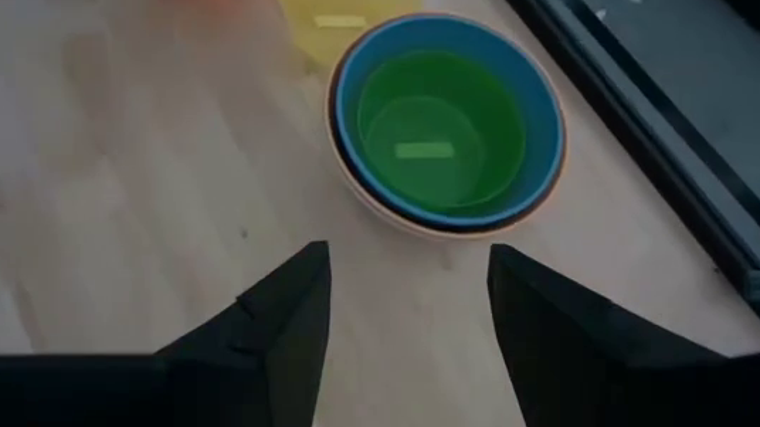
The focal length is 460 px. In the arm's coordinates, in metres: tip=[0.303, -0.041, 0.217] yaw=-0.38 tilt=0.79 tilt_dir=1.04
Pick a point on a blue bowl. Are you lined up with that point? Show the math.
Blue bowl: pixel (548, 114)
Going straight down, the gripper lands at: (325, 344)
Error right in the image ~ 0.139 m
Error up in the image ~ 0.144 m
Image right, in the arm's axes = (cos(yaw), sin(yaw)) = (cos(-0.38), sin(-0.38)) = (0.929, -0.371)
Image up, in the arm's axes = (-sin(yaw), cos(yaw)) = (0.371, 0.929)
Move = error right * image right + error up * image up = 0.139 * (0.929, -0.371) + 0.144 * (0.371, 0.929) = (0.183, 0.082) m
Target = tip + move = (0.303, -0.041) + (0.183, 0.082) = (0.486, 0.041) m
Length of the move = sqrt(0.183**2 + 0.082**2) = 0.201 m
Lined up (within 0.02 m)? 0.201 >= 0.02, so no
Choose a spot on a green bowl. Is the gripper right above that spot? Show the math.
Green bowl: pixel (441, 128)
Going straight down, the gripper lands at: (325, 344)
Error right in the image ~ 0.084 m
Error up in the image ~ 0.162 m
Image right, in the arm's axes = (cos(yaw), sin(yaw)) = (cos(-0.38), sin(-0.38)) = (0.929, -0.371)
Image up, in the arm's axes = (-sin(yaw), cos(yaw)) = (0.371, 0.929)
Move = error right * image right + error up * image up = 0.084 * (0.929, -0.371) + 0.162 * (0.371, 0.929) = (0.138, 0.119) m
Target = tip + move = (0.303, -0.041) + (0.138, 0.119) = (0.441, 0.078) m
Length of the move = sqrt(0.138**2 + 0.119**2) = 0.182 m
Lined up (within 0.02 m)? 0.182 >= 0.02, so no
